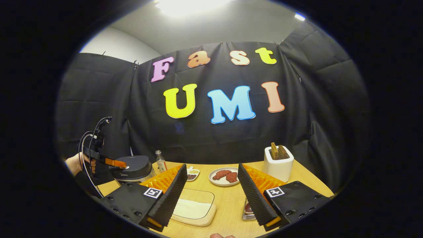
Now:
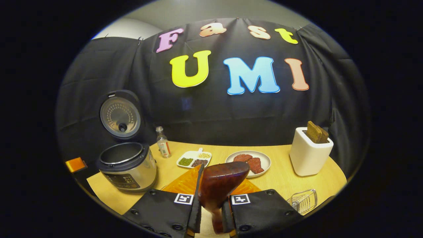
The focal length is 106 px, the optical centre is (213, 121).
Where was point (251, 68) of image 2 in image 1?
[230, 99]
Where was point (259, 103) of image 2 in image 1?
[238, 129]
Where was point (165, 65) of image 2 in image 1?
[159, 95]
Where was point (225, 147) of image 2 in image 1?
[211, 165]
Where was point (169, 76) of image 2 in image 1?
[163, 107]
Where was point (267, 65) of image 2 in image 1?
[244, 94]
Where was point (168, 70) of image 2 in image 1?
[162, 101]
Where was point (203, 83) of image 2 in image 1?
[191, 114]
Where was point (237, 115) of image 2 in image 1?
[220, 140]
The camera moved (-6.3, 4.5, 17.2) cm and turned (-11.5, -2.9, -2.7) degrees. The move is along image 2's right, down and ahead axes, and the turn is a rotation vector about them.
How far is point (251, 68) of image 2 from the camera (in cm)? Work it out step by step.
Match in image 1: (230, 99)
Lens distortion: too large to triangulate
Estimated depth ≈ 61.2 cm
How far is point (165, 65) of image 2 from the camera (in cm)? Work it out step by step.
Match in image 1: (159, 95)
Lens distortion: too large to triangulate
Estimated depth ≈ 67.0 cm
